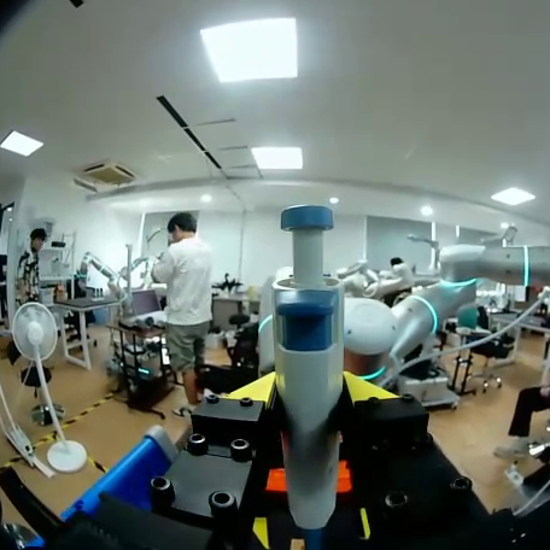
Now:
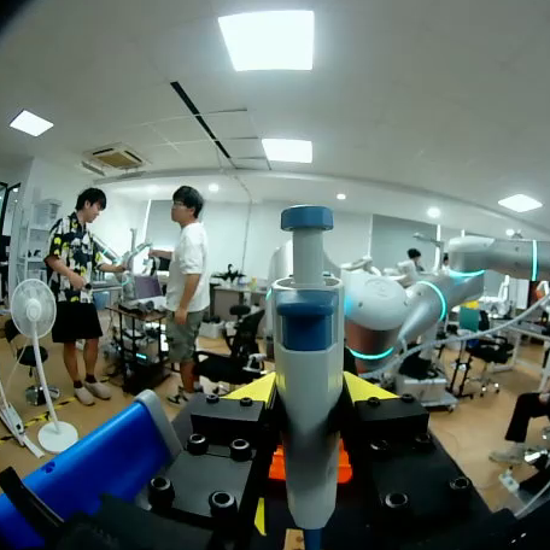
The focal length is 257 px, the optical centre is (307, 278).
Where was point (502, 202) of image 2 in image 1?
[495, 196]
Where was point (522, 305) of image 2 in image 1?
[521, 298]
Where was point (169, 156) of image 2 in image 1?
[160, 169]
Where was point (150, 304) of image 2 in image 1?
[149, 320]
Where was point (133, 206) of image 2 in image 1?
[127, 221]
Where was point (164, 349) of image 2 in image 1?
[166, 362]
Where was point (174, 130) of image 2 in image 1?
[163, 144]
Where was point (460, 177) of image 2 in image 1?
[451, 175]
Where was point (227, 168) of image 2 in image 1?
[218, 178]
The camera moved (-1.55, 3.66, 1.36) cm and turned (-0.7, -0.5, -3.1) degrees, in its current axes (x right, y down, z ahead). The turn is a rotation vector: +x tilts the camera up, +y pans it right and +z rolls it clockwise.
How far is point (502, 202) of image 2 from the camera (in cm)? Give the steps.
Same point in image 1: (495, 196)
Lens distortion: too large to triangulate
Depth by eye ≈ 316.7 cm
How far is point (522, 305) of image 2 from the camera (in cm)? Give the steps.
Same point in image 1: (521, 298)
Lens distortion: too large to triangulate
Depth by eye ≈ 371.0 cm
